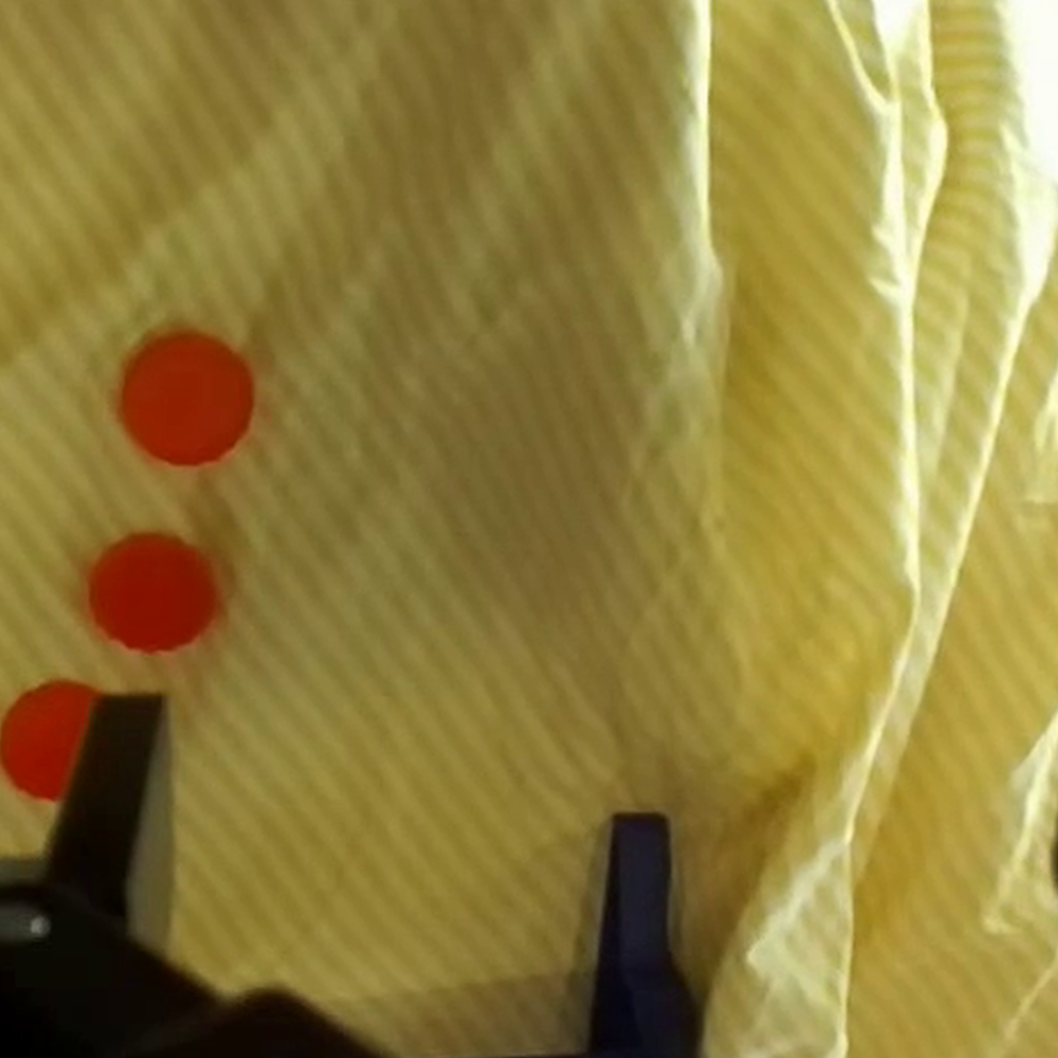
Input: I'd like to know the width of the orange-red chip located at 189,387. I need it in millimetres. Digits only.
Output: 32
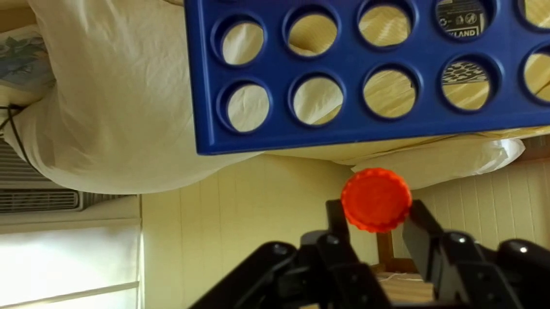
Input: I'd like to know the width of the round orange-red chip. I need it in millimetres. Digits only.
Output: 31
